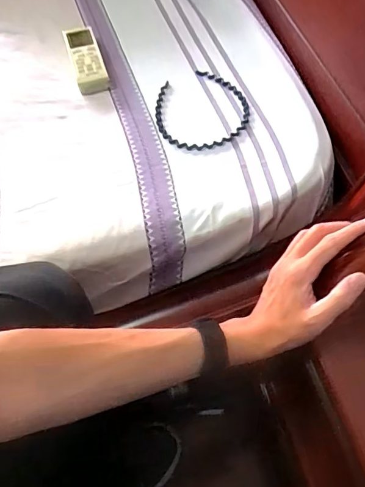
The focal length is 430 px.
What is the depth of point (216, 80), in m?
0.56
